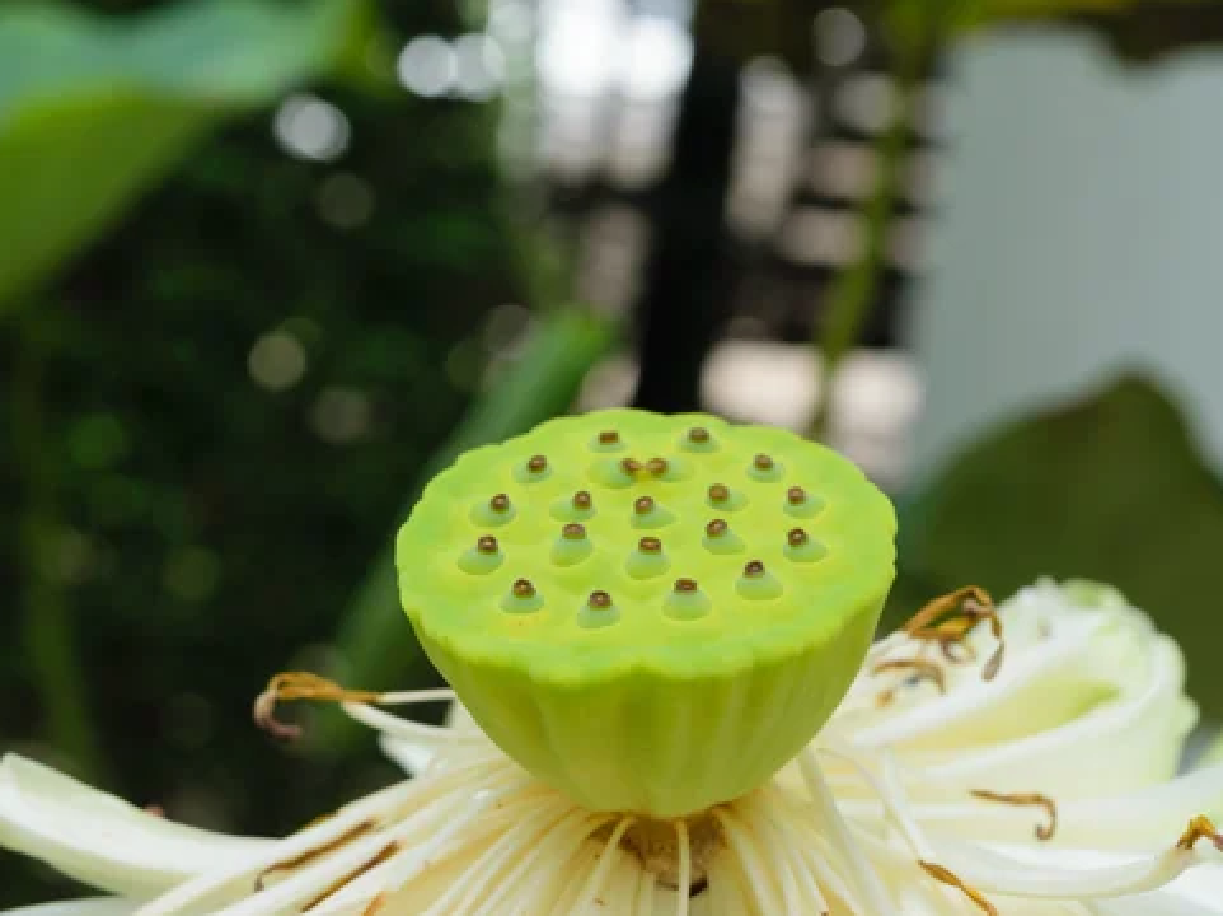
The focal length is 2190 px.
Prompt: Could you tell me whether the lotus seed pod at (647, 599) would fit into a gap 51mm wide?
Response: Yes.

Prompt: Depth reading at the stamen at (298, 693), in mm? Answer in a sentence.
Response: The depth is 177mm.

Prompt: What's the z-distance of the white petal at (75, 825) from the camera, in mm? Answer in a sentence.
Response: That's 170mm.

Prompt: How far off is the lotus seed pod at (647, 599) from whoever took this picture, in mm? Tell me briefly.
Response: About 154mm.

